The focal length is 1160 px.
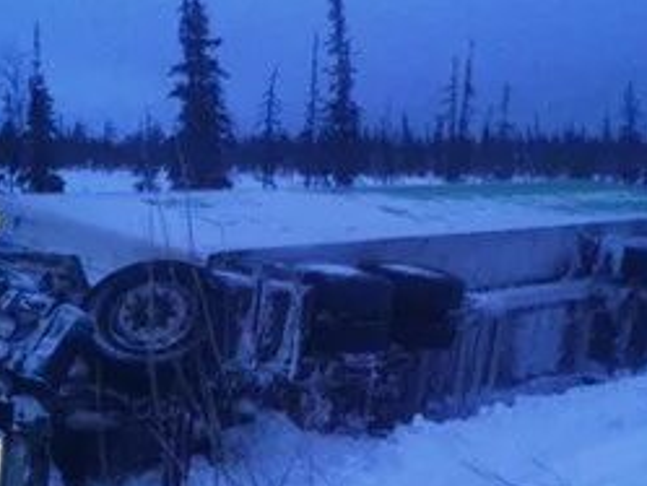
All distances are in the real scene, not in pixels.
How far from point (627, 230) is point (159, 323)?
5.13 meters

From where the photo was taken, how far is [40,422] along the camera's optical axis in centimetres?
576

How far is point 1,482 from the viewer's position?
573cm

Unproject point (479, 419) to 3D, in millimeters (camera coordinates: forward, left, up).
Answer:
(6904, -939, -1064)

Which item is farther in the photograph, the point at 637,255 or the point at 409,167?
the point at 409,167

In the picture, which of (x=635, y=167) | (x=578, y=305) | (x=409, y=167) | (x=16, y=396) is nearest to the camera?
(x=16, y=396)

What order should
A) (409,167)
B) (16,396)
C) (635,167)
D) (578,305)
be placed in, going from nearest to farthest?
(16,396) → (578,305) → (635,167) → (409,167)

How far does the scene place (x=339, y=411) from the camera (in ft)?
22.9

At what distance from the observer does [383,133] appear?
189 feet

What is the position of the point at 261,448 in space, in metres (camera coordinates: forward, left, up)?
(6.63, 0.36, -1.19)

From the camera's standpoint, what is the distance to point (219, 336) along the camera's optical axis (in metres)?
6.50

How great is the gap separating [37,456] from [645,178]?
38.5m

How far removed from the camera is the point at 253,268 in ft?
22.0

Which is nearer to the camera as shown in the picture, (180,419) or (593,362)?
(180,419)

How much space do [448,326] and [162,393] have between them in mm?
1952

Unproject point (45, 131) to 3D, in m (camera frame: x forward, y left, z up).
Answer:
(31.22, 7.44, 2.98)

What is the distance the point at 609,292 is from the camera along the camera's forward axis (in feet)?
30.5

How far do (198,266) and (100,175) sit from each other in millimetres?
47927

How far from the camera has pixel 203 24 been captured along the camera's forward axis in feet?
102

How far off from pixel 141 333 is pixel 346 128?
3082 centimetres

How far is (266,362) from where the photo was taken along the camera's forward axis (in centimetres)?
660

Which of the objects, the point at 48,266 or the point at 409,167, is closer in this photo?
the point at 48,266

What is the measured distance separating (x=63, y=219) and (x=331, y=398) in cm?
207
